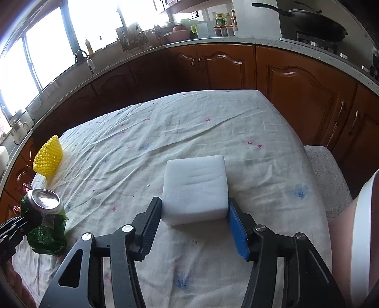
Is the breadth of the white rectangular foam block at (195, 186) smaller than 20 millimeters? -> No.
